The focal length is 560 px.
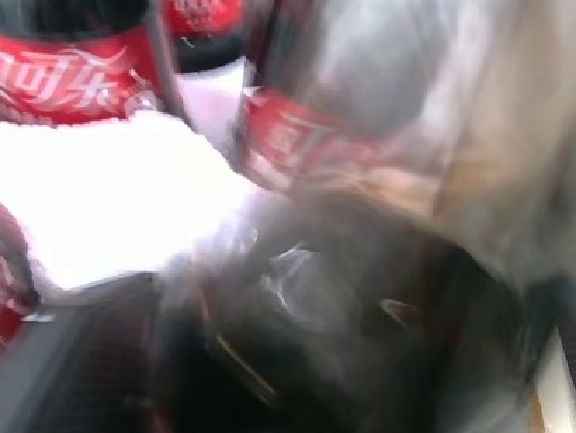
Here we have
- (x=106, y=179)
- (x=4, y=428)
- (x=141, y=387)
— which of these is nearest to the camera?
(x=4, y=428)

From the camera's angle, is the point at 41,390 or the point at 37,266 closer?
the point at 41,390

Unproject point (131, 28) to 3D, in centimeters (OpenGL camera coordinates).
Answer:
(-4.0, 4.8, -14.4)

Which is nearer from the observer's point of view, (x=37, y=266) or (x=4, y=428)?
(x=4, y=428)

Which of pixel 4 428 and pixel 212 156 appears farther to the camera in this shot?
pixel 212 156

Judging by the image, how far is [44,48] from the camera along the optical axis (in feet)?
0.454

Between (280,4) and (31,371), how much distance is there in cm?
9.8

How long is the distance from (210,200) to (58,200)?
0.033 metres

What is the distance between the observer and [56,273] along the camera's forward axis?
112 millimetres

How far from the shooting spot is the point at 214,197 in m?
0.130

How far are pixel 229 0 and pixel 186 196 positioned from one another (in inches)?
4.46

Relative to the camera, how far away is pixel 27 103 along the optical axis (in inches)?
5.75

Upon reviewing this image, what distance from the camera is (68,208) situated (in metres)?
0.122

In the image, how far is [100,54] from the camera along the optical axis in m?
0.142

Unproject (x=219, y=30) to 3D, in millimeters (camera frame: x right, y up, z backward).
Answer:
(-26, 70, -214)

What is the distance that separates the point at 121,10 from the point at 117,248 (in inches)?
2.50

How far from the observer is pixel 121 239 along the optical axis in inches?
4.65

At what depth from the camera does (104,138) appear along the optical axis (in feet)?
0.463

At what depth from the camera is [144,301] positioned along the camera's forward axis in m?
0.097

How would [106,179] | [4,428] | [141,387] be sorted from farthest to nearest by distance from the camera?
1. [106,179]
2. [141,387]
3. [4,428]

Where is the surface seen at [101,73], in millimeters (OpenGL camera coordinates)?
(-47, 36, -144)
